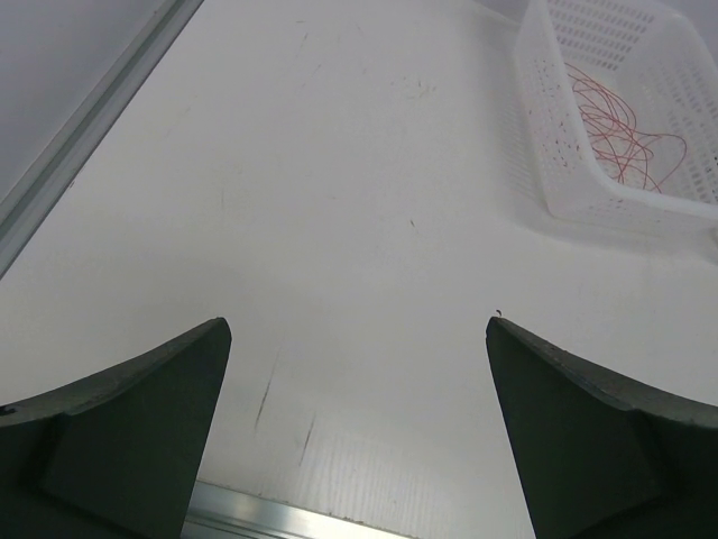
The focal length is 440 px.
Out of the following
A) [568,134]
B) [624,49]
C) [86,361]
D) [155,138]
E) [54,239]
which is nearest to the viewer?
[86,361]

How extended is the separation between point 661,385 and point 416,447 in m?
0.285

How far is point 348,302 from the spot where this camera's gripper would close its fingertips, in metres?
0.240

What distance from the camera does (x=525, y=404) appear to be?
0.115m

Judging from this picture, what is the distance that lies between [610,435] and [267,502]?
0.952 feet

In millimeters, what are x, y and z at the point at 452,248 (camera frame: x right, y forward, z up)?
(92, 444, 28)

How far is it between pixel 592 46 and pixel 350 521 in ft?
2.238

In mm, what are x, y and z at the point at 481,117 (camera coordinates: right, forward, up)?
(146, 534, 194)

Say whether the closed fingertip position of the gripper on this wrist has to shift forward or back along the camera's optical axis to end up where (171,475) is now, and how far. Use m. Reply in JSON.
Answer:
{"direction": "back", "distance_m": 0.046}

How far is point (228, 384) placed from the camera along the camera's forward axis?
334mm

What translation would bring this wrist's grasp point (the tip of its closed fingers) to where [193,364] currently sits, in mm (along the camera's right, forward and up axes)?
(-43, -32, -6)

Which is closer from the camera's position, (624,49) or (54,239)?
(54,239)

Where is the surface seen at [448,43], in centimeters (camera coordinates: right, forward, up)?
(11.3, 57.2, 30.5)

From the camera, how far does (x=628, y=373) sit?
0.446 metres

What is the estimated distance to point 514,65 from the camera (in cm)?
58.9

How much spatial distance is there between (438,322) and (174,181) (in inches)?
10.58

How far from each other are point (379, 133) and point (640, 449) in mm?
448

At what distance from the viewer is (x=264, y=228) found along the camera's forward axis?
0.394m

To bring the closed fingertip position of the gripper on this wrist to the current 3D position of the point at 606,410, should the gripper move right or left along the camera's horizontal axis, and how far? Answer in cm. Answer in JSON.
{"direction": "right", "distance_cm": 4.5}

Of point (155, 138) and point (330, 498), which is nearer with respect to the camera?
point (330, 498)

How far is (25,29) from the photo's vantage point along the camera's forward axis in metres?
0.348

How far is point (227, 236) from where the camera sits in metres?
0.381

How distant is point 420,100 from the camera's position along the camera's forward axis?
1.689ft

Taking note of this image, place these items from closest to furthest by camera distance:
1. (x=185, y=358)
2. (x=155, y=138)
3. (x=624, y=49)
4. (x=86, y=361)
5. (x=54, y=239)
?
1. (x=185, y=358)
2. (x=86, y=361)
3. (x=54, y=239)
4. (x=155, y=138)
5. (x=624, y=49)

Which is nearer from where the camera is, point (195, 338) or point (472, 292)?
point (195, 338)

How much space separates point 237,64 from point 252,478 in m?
0.399

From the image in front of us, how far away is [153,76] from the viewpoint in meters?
0.425
